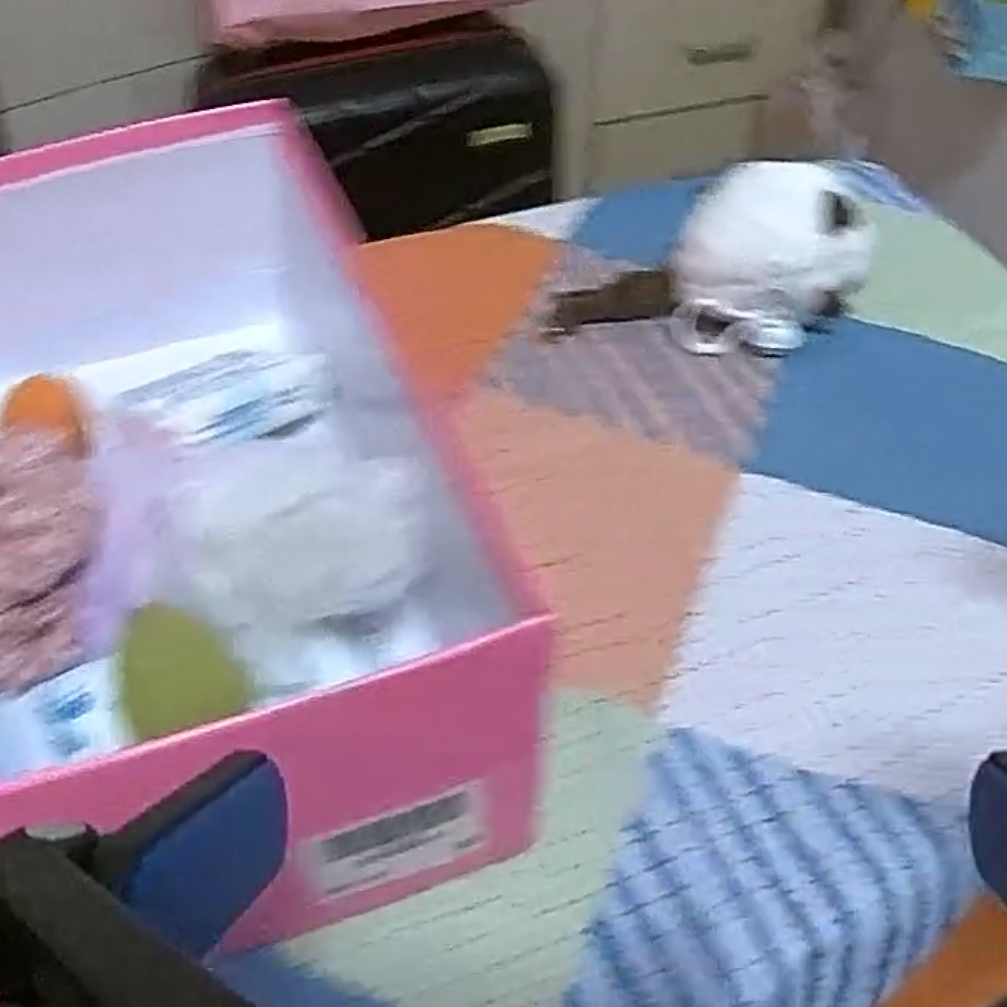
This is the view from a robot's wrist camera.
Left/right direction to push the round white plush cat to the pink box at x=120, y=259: left.
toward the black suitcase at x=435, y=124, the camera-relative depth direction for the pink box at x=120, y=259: farther
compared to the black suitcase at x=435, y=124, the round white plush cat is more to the right in this shot.
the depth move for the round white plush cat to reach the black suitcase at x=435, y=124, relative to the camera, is farther
